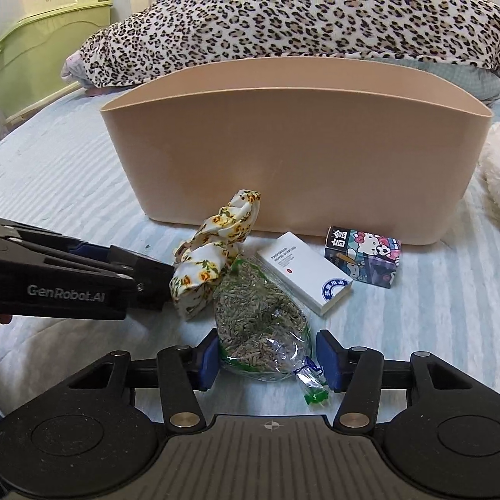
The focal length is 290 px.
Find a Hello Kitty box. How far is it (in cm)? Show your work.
Pixel: (363, 255)
Endpoints: (324, 247), (398, 265)
Apparent size = sqrt((398 - 324)^2 + (265 - 247)^2) = 76 px
Actual size ≈ 4.9 cm
Depth = focal length * actual size / apparent size = 290 * 4.9 / 76 = 18.7 cm
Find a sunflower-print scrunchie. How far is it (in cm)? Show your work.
Pixel: (215, 253)
Endpoints: (191, 237), (232, 263)
Apparent size = sqrt((232 - 191)^2 + (263 - 237)^2) = 49 px
Actual size ≈ 2.9 cm
Depth = focal length * actual size / apparent size = 290 * 2.9 / 49 = 17.2 cm
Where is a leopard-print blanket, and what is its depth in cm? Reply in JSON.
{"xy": [311, 31], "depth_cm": 48.6}
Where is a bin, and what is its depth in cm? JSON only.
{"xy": [296, 150], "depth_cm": 15.3}
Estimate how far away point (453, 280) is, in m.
0.182
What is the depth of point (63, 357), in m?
0.155
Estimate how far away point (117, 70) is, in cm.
64.7
